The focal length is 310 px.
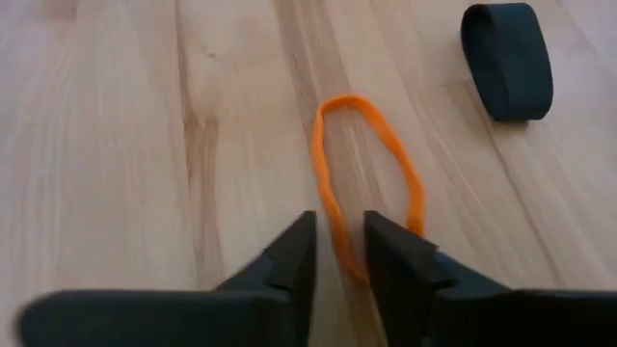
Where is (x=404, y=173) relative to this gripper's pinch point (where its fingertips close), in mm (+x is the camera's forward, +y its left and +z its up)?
(8, -25, 20)

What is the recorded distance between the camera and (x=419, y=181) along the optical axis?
11.6 centimetres

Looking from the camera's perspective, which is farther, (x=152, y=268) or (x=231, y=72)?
(x=231, y=72)

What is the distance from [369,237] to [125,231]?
3.33 inches

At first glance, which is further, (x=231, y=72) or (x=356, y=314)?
(x=231, y=72)

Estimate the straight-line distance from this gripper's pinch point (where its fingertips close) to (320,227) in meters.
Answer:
0.007

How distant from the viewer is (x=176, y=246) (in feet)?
0.35

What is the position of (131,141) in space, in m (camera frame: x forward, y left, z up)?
(0.123, 0.071, 0.014)

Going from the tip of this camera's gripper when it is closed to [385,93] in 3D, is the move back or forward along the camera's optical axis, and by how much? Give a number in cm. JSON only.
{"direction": "forward", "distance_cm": 2.2}

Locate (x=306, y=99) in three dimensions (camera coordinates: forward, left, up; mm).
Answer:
(130, 2, 32)

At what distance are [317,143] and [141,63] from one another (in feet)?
0.29

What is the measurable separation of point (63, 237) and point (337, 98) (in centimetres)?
11.3

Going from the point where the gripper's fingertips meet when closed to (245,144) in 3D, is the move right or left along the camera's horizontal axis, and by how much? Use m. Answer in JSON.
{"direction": "left", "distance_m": 0.036}

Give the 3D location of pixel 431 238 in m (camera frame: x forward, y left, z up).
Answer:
(0.109, -0.042, -0.022)

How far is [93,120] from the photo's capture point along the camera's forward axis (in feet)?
0.41

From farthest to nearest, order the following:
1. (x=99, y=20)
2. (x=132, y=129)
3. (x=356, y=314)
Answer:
(x=99, y=20)
(x=132, y=129)
(x=356, y=314)

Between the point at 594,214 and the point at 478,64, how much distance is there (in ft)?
0.23

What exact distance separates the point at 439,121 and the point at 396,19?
57 millimetres

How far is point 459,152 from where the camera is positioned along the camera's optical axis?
12.2cm

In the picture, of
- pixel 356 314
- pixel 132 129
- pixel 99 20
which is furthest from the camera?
pixel 99 20

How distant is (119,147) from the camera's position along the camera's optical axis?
4.78 inches

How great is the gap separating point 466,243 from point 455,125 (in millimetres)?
48

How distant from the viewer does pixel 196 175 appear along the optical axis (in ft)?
0.39

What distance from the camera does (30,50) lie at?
5.48 inches

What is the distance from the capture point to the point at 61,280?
10.3 centimetres

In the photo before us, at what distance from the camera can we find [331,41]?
14.2 centimetres
